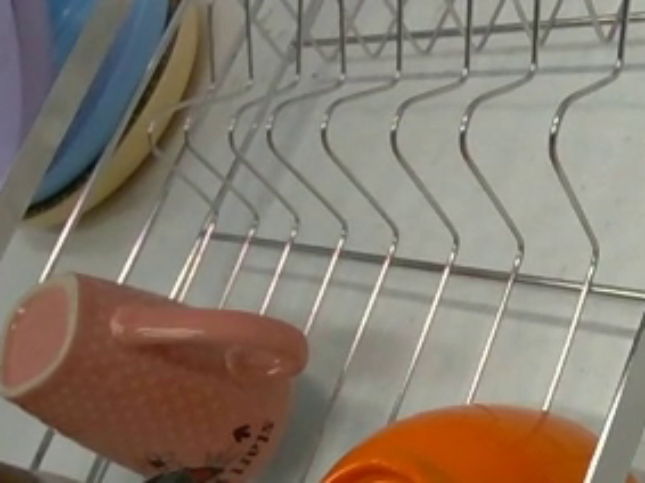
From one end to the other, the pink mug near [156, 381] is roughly 101 mm.
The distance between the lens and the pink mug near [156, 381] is 301 mm.
